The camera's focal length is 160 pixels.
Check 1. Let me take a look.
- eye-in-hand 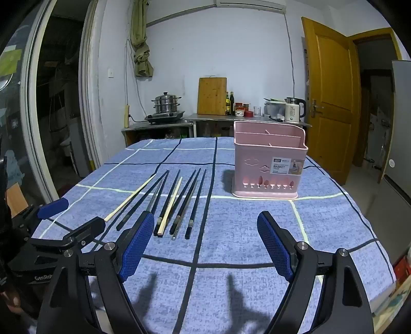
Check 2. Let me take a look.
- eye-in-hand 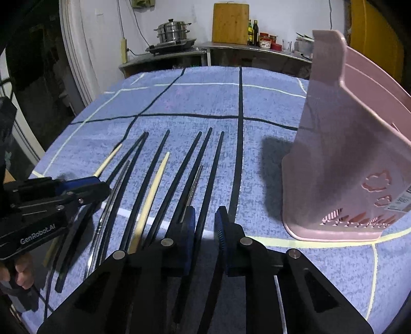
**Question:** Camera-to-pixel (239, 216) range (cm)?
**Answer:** 12.3 cm

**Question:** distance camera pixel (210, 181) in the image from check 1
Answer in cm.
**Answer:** 37.5 cm

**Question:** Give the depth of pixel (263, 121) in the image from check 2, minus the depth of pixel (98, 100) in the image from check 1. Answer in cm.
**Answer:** -83.3 cm

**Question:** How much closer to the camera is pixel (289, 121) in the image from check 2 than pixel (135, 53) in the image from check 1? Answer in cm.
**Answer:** 112.2 cm

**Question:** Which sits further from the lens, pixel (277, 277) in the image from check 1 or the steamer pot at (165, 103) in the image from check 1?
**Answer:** the steamer pot at (165, 103) in the image from check 1

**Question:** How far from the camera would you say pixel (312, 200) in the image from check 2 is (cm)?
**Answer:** 8.3 cm

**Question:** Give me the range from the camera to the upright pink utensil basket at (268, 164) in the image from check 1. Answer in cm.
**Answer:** 27.6 cm

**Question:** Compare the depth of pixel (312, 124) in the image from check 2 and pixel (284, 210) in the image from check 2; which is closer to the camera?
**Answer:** pixel (312, 124) in the image from check 2

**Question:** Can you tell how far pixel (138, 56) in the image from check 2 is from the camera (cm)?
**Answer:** 105.4 cm

